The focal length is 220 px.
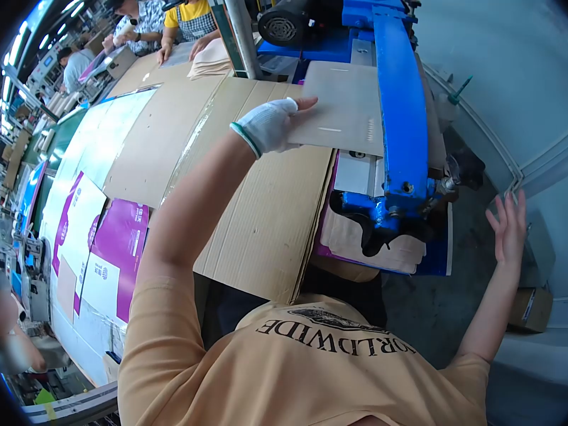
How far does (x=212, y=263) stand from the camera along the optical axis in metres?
0.441

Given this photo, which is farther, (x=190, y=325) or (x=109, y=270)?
(x=109, y=270)

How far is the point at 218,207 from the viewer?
274 mm

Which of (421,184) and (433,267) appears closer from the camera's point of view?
(421,184)

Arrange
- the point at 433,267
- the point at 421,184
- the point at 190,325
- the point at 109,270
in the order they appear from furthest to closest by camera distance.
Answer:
the point at 109,270 > the point at 433,267 > the point at 190,325 > the point at 421,184

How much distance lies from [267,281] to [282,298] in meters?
0.043

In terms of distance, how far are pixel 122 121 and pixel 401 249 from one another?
1.050 m

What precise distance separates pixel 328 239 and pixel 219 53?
2.393 feet

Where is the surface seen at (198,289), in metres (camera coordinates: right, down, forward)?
(-0.291, 0.254, 0.664)

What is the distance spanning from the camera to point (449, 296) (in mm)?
1122

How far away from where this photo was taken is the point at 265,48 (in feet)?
1.783

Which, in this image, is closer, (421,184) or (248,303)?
(421,184)

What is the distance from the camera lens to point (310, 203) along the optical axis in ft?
1.462

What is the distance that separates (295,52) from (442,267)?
2.405 ft

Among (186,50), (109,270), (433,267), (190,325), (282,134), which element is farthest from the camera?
(186,50)

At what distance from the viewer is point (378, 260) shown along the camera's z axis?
40.4 centimetres

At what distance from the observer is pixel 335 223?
0.432 metres

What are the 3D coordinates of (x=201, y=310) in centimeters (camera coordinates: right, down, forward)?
(-26.4, 30.2, 60.4)

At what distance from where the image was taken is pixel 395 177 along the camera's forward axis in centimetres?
17.7

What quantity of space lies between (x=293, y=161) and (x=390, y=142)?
12.01 inches

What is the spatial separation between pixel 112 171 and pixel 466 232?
204.2 cm

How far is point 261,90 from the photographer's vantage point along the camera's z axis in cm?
55.8

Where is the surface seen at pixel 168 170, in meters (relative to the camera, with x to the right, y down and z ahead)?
(-0.321, -0.118, 0.538)
